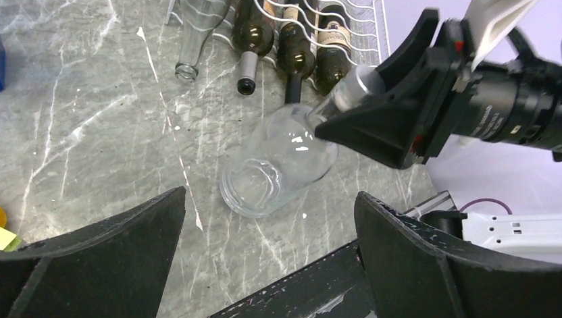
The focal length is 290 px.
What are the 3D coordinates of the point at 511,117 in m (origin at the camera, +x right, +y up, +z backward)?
(0.156, 0.028, -0.195)

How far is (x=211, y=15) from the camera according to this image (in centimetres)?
46.8

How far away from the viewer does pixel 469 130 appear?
0.210m

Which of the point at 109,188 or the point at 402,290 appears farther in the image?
the point at 109,188

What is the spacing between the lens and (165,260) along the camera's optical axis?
12.4 cm

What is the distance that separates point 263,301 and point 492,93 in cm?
35.9

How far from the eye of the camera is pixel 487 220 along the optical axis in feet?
1.414

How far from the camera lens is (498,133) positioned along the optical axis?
206 millimetres

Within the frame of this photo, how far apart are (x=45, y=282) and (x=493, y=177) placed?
0.818 m

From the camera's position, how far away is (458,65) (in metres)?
0.172

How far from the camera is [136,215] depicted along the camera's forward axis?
103 millimetres

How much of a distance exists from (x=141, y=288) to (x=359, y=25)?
0.663m

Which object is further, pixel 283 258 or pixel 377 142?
pixel 283 258

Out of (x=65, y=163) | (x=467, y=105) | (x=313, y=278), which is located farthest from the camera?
(x=313, y=278)

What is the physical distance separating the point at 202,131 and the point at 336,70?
0.286m

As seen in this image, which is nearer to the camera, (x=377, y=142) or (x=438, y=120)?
(x=438, y=120)

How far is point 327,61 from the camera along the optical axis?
57.1 cm

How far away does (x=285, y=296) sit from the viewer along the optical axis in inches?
16.57

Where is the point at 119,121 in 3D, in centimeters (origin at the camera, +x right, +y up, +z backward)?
(-21.3, 4.9, -38.3)

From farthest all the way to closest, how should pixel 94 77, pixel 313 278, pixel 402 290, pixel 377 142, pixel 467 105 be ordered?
pixel 313 278 > pixel 94 77 > pixel 377 142 > pixel 467 105 > pixel 402 290

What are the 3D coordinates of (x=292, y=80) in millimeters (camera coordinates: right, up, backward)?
(21, 138, -515)

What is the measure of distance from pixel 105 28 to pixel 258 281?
423mm

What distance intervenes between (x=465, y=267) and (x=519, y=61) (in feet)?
0.683
